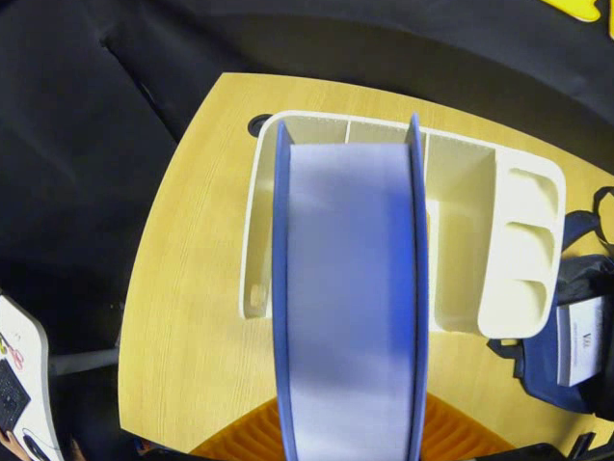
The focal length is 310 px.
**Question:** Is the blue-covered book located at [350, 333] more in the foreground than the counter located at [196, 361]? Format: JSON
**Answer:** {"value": true}

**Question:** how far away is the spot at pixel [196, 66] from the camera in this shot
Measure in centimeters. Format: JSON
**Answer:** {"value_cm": 49.4}

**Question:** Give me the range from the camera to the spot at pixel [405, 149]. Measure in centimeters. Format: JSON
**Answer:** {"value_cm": 9.3}

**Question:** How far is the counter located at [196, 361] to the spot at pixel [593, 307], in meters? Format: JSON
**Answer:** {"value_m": 0.659}

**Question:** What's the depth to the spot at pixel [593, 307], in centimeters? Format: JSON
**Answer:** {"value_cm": 33.5}

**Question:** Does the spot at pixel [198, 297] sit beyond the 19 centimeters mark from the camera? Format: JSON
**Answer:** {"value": true}

